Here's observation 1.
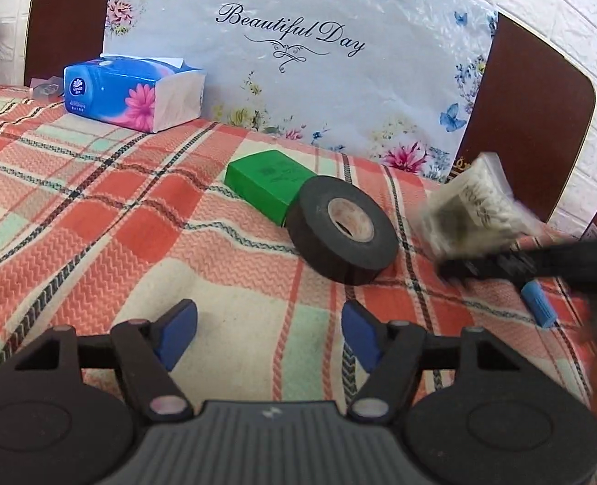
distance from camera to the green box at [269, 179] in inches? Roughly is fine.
Somewhere near 9 in.

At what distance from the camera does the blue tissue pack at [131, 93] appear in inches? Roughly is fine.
11 in, roughly.

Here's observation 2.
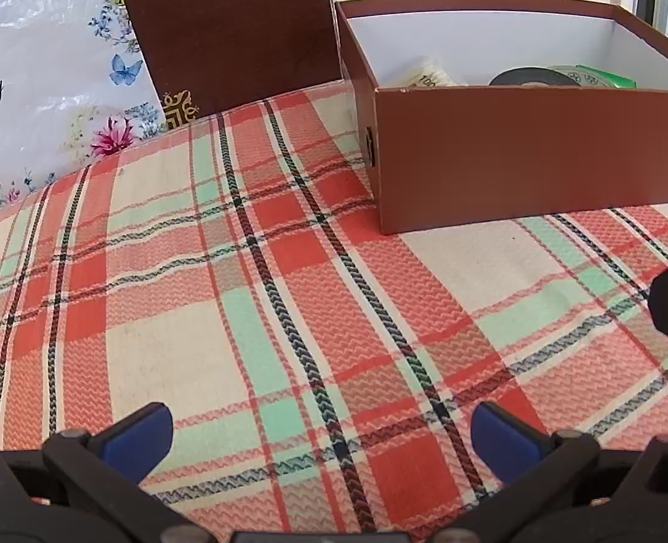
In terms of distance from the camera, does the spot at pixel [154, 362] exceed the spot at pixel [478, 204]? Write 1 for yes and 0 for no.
0

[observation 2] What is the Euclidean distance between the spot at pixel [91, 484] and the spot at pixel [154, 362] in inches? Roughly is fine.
~7 in

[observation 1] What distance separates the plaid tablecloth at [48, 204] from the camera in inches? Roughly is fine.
Somewhere near 7 in.

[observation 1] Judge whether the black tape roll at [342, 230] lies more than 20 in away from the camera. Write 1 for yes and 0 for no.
0

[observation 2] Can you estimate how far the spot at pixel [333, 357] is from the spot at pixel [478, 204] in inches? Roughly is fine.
Roughly 5 in.

